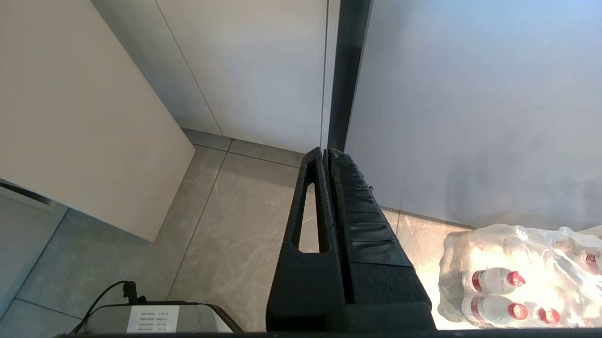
**Question:** From the viewpoint of this shot, is the point at [563, 289] under 100 cm away?
**Answer:** yes

**Question:** If you measured from the camera, would the point at [468, 103] or the point at [225, 283] be closer?
**Answer:** point at [468, 103]

**Question:** How far away does the point at [140, 280] sit from the point where this was shot? (Unit: centimetres) Leave out the unit.
**Answer:** 84.6

